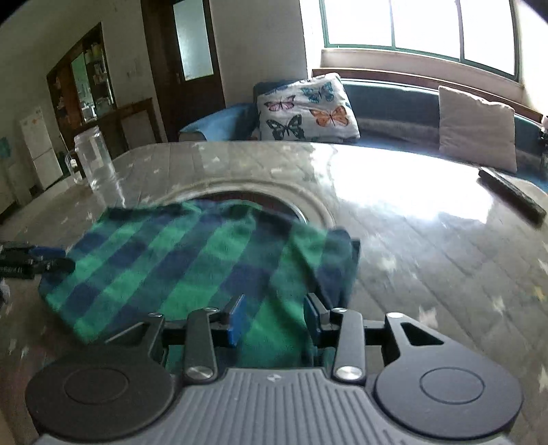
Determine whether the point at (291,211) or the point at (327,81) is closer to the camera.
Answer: the point at (291,211)
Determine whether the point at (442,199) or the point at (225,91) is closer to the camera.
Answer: the point at (442,199)
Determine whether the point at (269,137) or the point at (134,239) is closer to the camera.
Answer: the point at (134,239)
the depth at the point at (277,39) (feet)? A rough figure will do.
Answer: 5 feet
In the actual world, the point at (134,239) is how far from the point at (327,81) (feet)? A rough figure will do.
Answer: 5 feet
